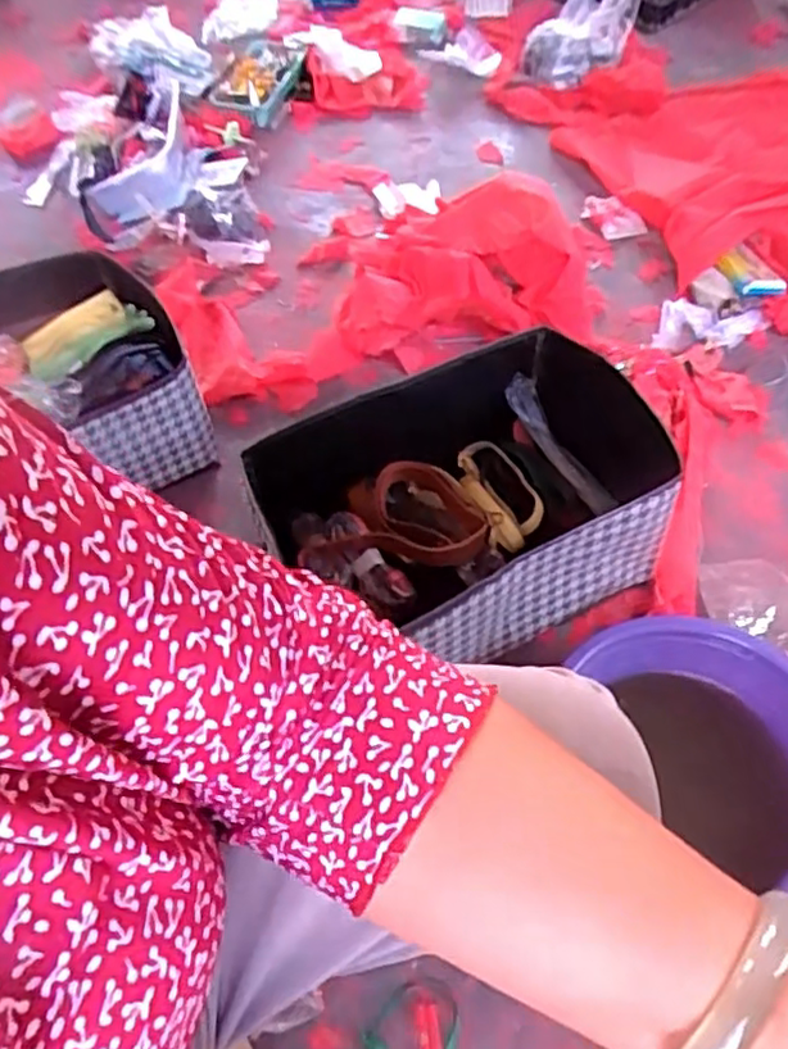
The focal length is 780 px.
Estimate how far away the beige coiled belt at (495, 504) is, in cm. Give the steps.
Endpoints: (470, 444), (523, 548)
Physical span ≈ 14.5 cm
Span in the image = √((523 - 470)² + (548 - 444)²) = 117 px
Distance = focal length · physical span / span in the image = 780 · 14.5 / 117 = 96.7 cm
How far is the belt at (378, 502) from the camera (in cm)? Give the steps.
Endpoints: (308, 541), (480, 555)
Physical span ≈ 20.7 cm
Span in the image = √((480 - 308)² + (555 - 541)²) = 173 px
Distance = focal length · physical span / span in the image = 780 · 20.7 / 173 = 93.3 cm
